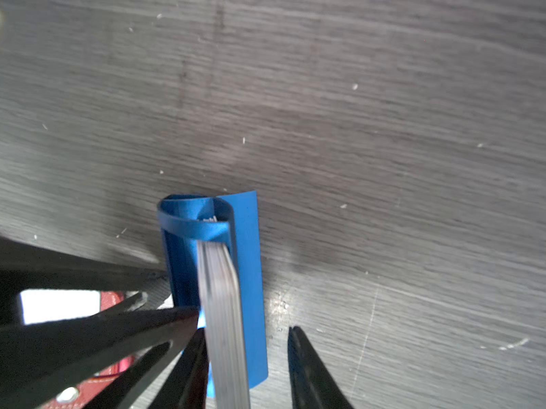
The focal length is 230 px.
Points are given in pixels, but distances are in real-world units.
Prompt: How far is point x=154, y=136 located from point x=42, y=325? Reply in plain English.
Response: Point x=42, y=325 lies at a distance from point x=154, y=136 of about 8.2cm.

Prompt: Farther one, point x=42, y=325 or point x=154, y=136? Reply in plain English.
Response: Comparing how far point x=42, y=325 and point x=154, y=136 are from the camera, the farther is point x=154, y=136.

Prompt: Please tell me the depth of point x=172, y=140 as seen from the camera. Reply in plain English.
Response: From where the picture was taken, point x=172, y=140 is about 10.9cm away.

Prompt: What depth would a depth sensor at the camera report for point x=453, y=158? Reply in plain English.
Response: The camera sees point x=453, y=158 at a depth of 10.2cm.

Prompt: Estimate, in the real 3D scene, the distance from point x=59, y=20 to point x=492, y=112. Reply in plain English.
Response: A straight line from point x=59, y=20 to point x=492, y=112 would be 19.3cm long.

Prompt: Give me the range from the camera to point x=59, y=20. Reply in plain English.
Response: Looking through the camera, point x=59, y=20 is about 10.1cm away.

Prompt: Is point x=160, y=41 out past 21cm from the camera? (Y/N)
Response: N.

